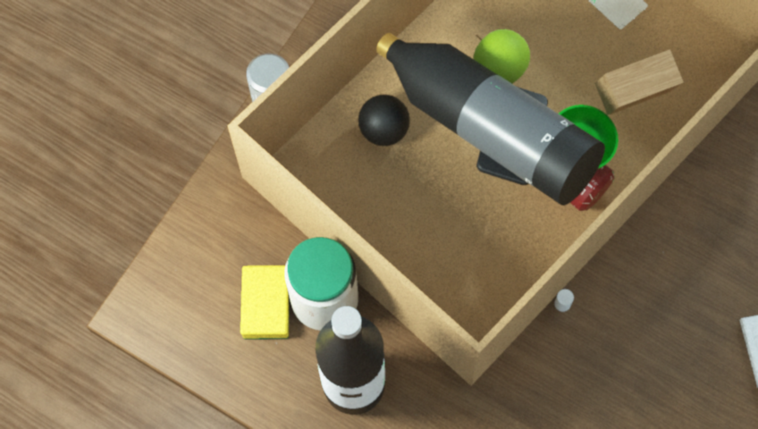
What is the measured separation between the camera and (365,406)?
165.5cm

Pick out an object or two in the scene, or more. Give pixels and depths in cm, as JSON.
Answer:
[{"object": "cap", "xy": [564, 300], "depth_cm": 170.5}, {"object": "block", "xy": [638, 82], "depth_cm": 166.2}]

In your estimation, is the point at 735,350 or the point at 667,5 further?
the point at 667,5

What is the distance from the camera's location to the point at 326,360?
59.26 inches

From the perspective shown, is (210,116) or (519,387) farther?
(210,116)

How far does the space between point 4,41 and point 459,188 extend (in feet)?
4.003

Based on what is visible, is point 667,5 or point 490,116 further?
point 667,5

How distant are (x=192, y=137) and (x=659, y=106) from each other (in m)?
1.037

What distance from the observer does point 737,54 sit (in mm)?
1843

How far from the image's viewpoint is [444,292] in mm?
1737

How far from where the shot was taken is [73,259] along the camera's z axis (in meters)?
2.494

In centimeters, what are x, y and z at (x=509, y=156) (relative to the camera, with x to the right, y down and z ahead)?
(15.4, -6.8, 162.8)

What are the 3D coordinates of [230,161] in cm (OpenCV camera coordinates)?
(-19.4, -6.9, 180.2)

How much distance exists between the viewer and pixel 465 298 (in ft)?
5.691

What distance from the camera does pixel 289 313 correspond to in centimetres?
173.4

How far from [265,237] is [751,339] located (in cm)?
61.9

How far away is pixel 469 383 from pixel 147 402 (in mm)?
883

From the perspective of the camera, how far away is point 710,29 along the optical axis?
1.856 m
